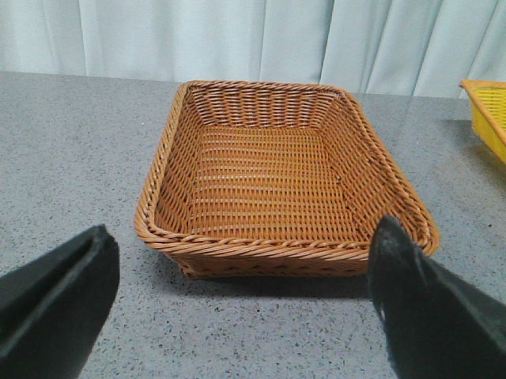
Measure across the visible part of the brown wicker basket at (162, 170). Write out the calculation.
Physical size ≈ 24.3 cm
Edge pixels: (146, 180), (404, 177)
Size in pixels = √((404 − 146)² + (180 − 177)²) = 258 px
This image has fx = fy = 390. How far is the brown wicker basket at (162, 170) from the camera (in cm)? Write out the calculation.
Distance = focal length × physical size / size in pixels = 390 × 24.3 / 258 = 36.7 cm
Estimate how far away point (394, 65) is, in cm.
73.6
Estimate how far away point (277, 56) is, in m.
0.712
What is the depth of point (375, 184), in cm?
40.0
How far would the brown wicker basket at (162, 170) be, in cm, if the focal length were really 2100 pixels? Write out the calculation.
Distance = focal length × physical size / size in pixels = 2100 × 24.3 / 258 = 197.8 cm
